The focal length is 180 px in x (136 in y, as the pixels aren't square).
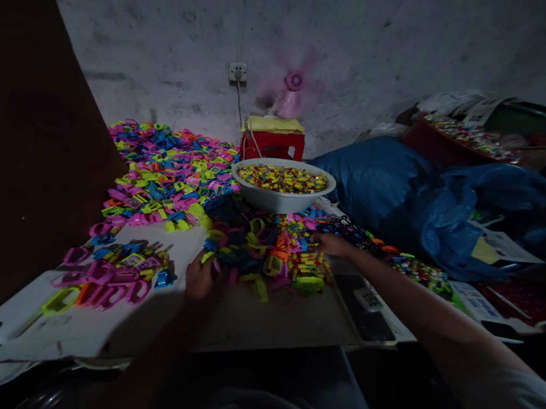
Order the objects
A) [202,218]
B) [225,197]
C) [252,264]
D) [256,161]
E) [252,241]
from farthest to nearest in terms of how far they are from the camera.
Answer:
[256,161] > [225,197] > [202,218] > [252,241] > [252,264]

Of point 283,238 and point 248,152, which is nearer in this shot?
point 283,238

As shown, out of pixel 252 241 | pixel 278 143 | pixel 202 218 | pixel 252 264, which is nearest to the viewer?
pixel 252 264

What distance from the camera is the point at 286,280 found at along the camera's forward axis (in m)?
0.430

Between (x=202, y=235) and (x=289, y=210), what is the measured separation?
0.990 feet

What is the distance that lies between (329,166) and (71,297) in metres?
0.944

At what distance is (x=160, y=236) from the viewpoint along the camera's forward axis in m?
0.512

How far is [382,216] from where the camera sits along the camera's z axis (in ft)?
1.943

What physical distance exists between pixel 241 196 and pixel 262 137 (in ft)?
1.302

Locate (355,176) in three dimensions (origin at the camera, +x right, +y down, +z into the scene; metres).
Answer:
(0.293, -0.134, 0.679)

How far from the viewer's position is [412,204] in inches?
20.69

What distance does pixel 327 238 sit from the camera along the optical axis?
50.2 cm

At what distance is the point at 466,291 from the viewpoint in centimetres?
51.7

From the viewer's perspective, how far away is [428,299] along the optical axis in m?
0.293

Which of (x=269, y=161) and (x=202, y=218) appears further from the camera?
(x=269, y=161)

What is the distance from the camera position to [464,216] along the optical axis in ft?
1.494

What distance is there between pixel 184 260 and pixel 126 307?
0.157 m

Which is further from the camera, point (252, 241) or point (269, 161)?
point (269, 161)

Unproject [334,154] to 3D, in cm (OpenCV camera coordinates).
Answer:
(27.4, -30.2, 84.2)

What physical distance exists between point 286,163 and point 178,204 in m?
0.453

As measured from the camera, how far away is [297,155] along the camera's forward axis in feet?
2.924

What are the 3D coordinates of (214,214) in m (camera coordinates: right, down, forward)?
(-0.198, 0.046, 0.580)

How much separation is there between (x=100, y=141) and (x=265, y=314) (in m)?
0.826
